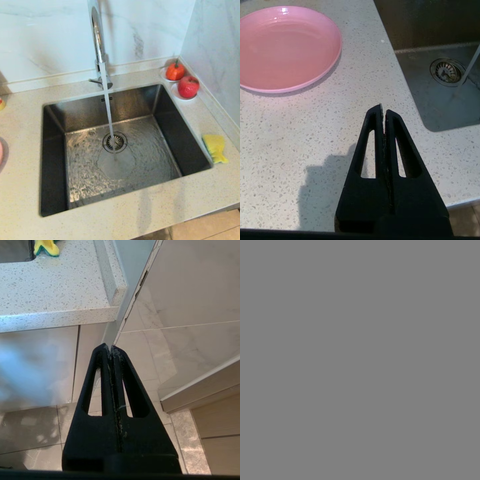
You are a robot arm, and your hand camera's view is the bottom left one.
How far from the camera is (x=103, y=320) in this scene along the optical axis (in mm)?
345

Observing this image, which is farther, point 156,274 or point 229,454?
point 229,454

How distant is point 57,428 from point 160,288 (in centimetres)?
87.7

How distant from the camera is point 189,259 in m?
0.25

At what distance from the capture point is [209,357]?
23.36 inches

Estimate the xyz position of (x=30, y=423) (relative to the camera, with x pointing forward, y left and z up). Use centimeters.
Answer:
(95.2, 42.1, -29.7)

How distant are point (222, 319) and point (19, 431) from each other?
92.4 cm

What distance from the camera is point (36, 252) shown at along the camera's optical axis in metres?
0.32

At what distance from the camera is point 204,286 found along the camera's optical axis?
29.9 centimetres

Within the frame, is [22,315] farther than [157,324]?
No

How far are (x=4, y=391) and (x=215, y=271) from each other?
0.64 meters

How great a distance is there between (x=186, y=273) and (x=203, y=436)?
1.02 m

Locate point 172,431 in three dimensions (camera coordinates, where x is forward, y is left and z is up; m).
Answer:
(1.112, -0.253, -0.359)

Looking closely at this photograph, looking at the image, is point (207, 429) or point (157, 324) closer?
point (157, 324)

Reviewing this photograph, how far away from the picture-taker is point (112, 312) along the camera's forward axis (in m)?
0.33

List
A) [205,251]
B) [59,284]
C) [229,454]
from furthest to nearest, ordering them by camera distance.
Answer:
[229,454]
[59,284]
[205,251]

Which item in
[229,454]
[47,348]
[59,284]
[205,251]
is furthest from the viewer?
[229,454]

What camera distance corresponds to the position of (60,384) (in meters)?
0.69

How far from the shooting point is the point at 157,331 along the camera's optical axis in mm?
391

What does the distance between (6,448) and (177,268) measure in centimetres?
100.4

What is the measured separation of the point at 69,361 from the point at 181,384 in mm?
488

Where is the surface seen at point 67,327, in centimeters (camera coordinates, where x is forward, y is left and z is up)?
(36.9, 9.4, 5.7)

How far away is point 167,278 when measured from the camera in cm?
26.3
